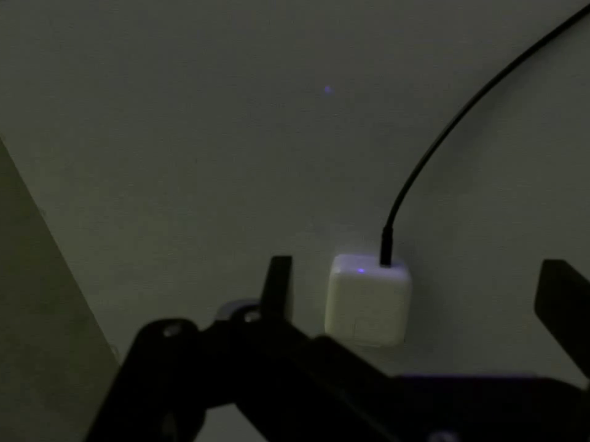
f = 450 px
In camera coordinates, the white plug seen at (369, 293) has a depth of 24.4 cm.
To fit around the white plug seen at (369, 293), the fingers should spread 4.4 cm.
